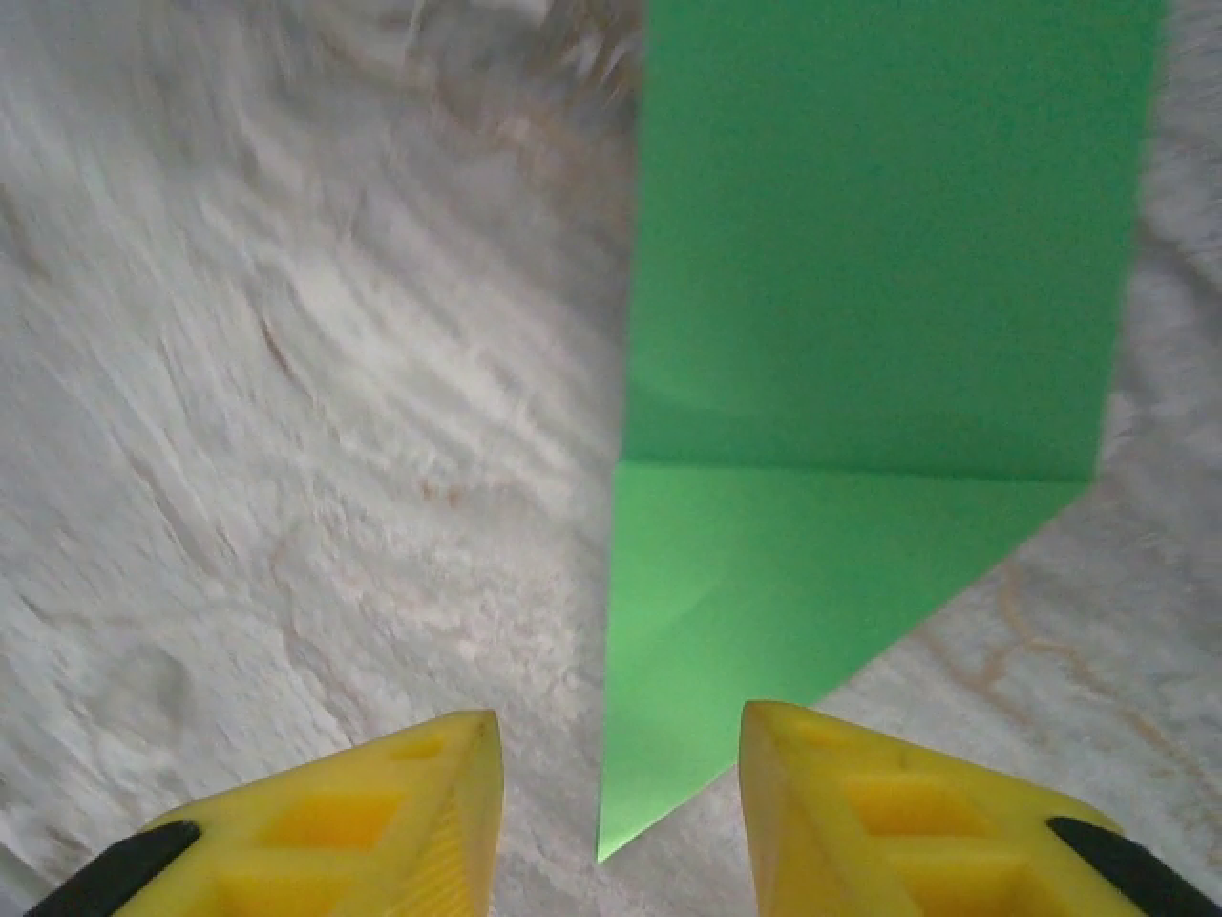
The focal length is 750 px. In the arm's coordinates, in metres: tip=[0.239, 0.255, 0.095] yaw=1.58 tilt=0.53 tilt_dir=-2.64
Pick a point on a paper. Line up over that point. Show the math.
Paper: pixel (888, 190)
Going straight down, the gripper lands at: (710, 625)
Error right in the picture ≈ 0.040 m
Error up in the picture ≈ 0.093 m
Picture right, in the arm's axes = (cos(yaw), sin(yaw)) = (cos(1.58), sin(1.58)) = (-0.009, 1.000)
Picture up, in the arm's axes = (-sin(yaw), cos(yaw)) = (-1.000, -0.009)
Move = error right · picture right + error up · picture up = 0.040 · (-0.009, 1.000) + 0.093 · (-1.000, -0.009) = (-0.093, 0.039) m
New position = tip + move = (0.239, 0.255) + (-0.093, 0.039) = (0.146, 0.294) m
Distance to move = √((-0.093)² + 0.039²) = 0.101 m
Lined up before the move (within 0.02 m)? 0.101 ≥ 0.02, so no
